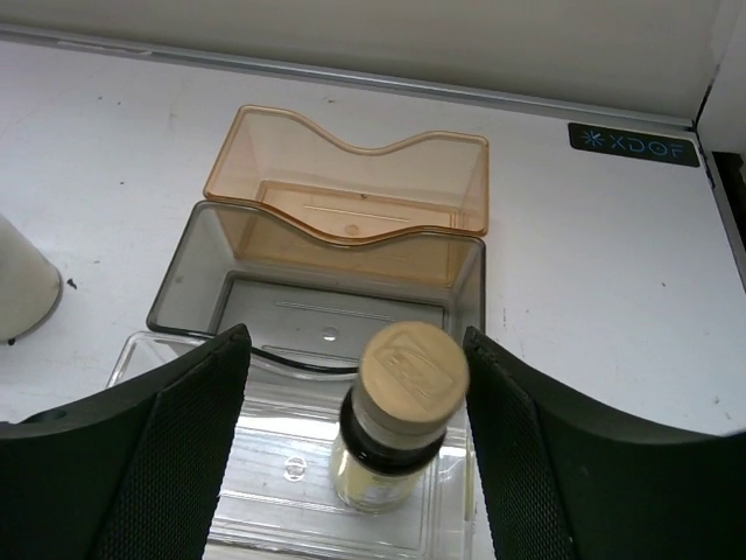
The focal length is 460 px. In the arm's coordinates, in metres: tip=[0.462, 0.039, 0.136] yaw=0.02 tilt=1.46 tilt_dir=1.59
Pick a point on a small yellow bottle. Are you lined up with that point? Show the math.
Small yellow bottle: at (410, 385)
Going straight down, the gripper lands at: (351, 435)
Offset right in the picture ~ 0.014 m
Offset up in the picture ~ -0.025 m (as if seen from straight overhead; perspective puts the point's pixel above the landing spot)
Picture right, in the arm's axes = (cos(yaw), sin(yaw)) = (cos(0.02), sin(0.02)) = (1.000, 0.020)
Picture up, in the arm's axes = (-sin(yaw), cos(yaw)) = (-0.020, 1.000)
Move = offset right * picture right + offset up * picture up = 0.014 * (1.000, 0.020) + (-0.025) * (-0.020, 1.000) = (0.015, -0.025) m
Goal = tip + move = (0.462, 0.039) + (0.015, -0.025) = (0.477, 0.014) m
Distance to move = sqrt(0.015**2 + (-0.025)**2) = 0.029 m
Lined up (within 0.02 m)? 0.029 >= 0.02, so no
